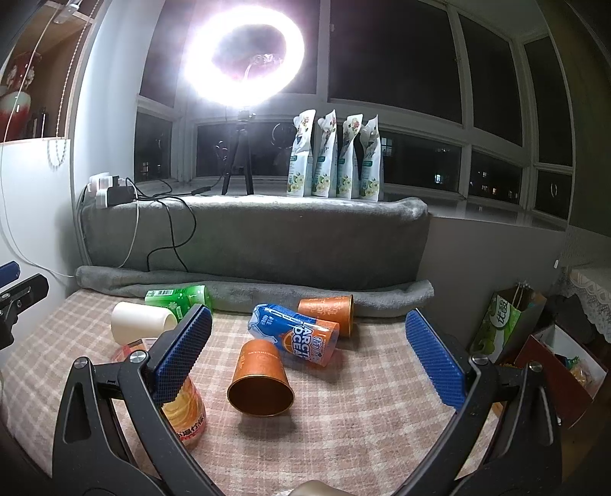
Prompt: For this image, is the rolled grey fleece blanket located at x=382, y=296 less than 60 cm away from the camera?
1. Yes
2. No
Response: 1. Yes

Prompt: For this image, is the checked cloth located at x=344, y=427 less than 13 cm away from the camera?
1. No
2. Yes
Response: 1. No

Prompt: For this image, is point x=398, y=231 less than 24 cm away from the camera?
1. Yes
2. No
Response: 2. No

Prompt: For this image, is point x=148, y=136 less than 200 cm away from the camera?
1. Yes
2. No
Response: 1. Yes

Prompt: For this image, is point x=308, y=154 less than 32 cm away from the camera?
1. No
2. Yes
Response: 1. No

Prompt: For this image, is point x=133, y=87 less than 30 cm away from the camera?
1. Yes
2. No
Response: 2. No

